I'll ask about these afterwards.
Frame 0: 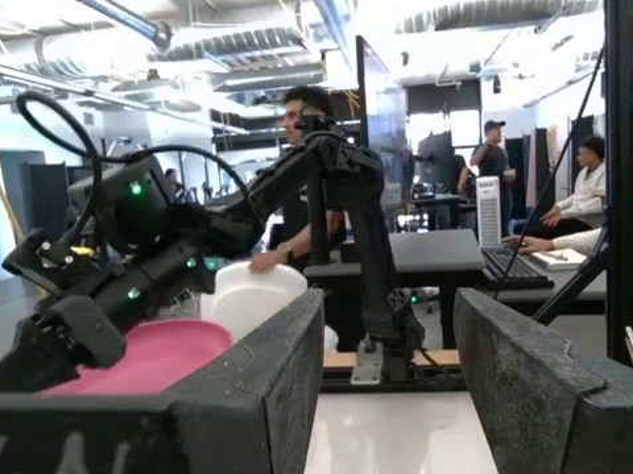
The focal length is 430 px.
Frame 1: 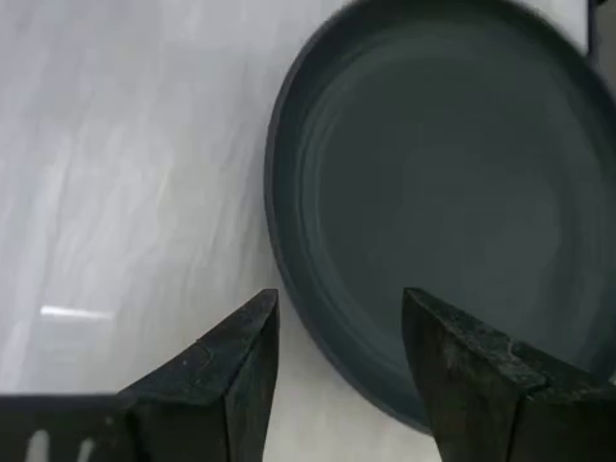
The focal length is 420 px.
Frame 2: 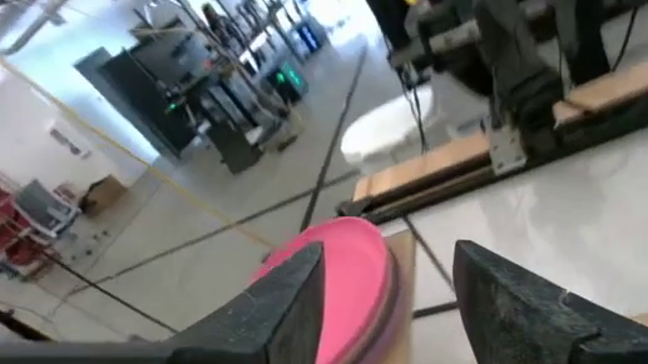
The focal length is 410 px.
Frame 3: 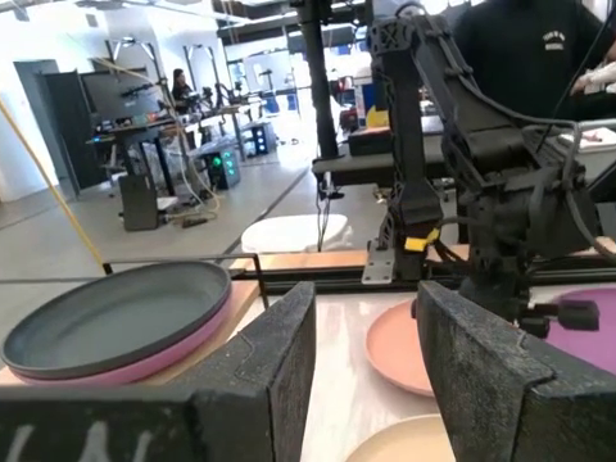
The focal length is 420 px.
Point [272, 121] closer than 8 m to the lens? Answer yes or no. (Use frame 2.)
Yes.

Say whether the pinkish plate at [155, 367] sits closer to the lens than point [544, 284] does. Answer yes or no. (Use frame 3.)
Yes.

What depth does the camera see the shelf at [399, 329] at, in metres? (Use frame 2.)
Roughly 0.33 m.

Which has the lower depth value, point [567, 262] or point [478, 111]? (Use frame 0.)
Point [567, 262].

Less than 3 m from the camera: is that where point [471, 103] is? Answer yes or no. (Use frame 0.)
No.

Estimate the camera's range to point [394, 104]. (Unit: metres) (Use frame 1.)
Roughly 0.19 m.

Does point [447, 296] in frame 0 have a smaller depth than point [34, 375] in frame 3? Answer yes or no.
No.

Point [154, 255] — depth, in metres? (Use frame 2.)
Roughly 3.62 m.

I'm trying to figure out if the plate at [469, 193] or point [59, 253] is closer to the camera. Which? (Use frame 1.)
Point [59, 253].

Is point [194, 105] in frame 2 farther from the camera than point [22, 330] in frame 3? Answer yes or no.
Yes.

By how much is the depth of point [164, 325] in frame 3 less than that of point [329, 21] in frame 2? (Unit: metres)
4.41 m.

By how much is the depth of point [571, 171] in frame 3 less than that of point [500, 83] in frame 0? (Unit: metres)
4.71 m.

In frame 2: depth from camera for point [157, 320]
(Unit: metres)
Roughly 2.71 m.

